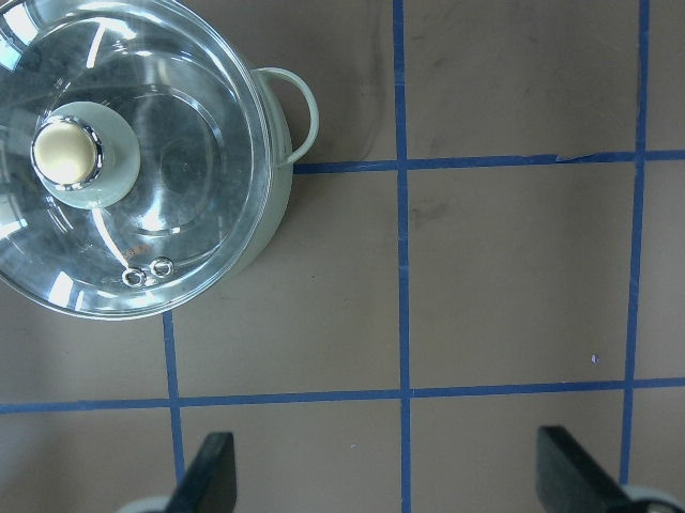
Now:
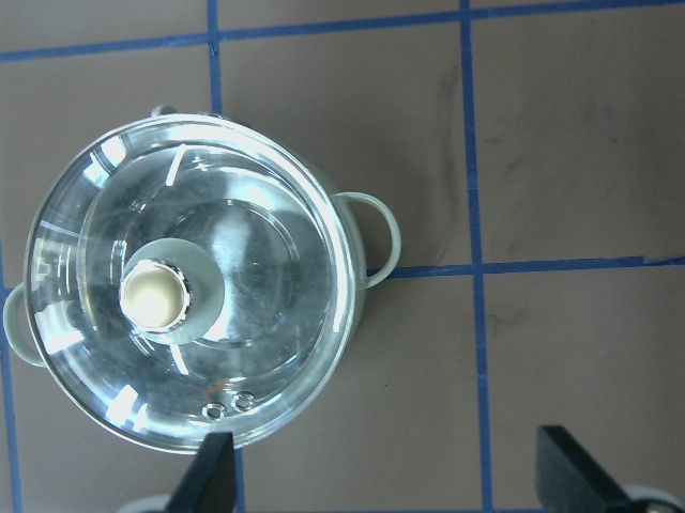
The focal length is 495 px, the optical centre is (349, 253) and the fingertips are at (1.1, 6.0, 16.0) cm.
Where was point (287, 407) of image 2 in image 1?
[208, 277]
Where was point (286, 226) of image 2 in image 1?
[209, 109]
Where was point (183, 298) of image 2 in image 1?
[95, 158]
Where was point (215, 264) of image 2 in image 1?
[131, 133]
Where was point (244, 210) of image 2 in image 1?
[168, 95]
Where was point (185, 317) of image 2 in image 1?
[97, 177]
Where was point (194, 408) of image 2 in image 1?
[113, 275]
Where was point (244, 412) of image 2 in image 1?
[164, 279]
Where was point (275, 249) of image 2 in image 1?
[201, 136]
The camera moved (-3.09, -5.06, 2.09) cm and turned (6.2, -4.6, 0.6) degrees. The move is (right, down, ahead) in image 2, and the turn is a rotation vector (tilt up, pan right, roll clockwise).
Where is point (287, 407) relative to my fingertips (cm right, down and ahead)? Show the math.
In image 1: (208, 277)
Lens distortion: small
With the camera's turn undone = (208, 277) rotated by (-6.2, 4.6, -0.6) degrees = (249, 331)
Parallax in y = 331 - 407 = -76 px
Pixels from centre = 331 - 253 = 78 px
Depth = (focal length * move down - pixels from centre * move ahead) / parallax = (495 * (-5.06) - 78 * 2.09) / (-76) = (-2504.7 - 163.02) / (-76) = -2667.72 / (-76) = 35.1 cm
Right of the camera = (x - centre x) * depth / focal length = (287 - 349) * 35.1 / 495 = -4.4 cm
Down from the camera = (y - centre y) * depth / focal length = (407 - 253) * 35.1 / 495 = 10.9 cm
Offset = (right, down, depth) - fingertips = (-4.4, 10.9, 35.1) - (1.1, 6.0, 16.0) = (-5.5, 4.9, 19.1) cm
Between the fingers? no
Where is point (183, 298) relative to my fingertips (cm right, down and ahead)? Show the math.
In image 1: (95, 158)
Lens distortion: small
With the camera's turn undone = (95, 158) rotated by (-6.2, 4.6, -0.6) degrees = (146, 217)
Parallax in y = 217 - 298 = -81 px
Pixels from centre = 217 - 253 = -36 px
Depth = (focal length * move down - pixels from centre * move ahead) / parallax = (495 * (-5.06) - (-36) * 2.09) / (-81) = (-2504.7 - (-75.24)) / (-81) = -2429.46 / (-81) = 30.0 cm
Right of the camera = (x - centre x) * depth / focal length = (183 - 349) * 30.0 / 495 = -10.1 cm
Down from the camera = (y - centre y) * depth / focal length = (298 - 253) * 30.0 / 495 = 2.7 cm
Offset = (right, down, depth) - fingertips = (-10.1, 2.7, 30.0) - (1.1, 6.0, 16.0) = (-11.2, -3.3, 14.0) cm
Between the fingers? no
